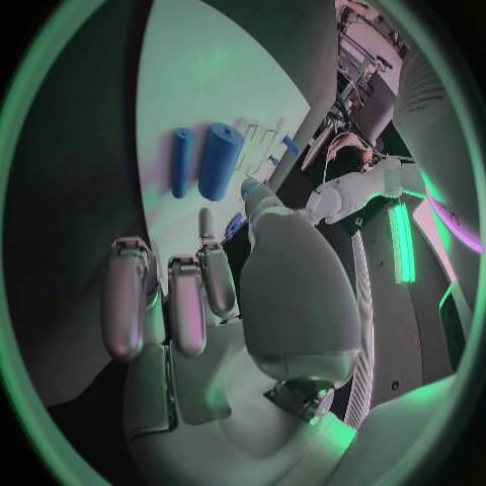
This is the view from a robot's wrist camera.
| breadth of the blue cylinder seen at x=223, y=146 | 3.0 cm |
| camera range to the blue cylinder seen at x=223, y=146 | 10.3 cm |
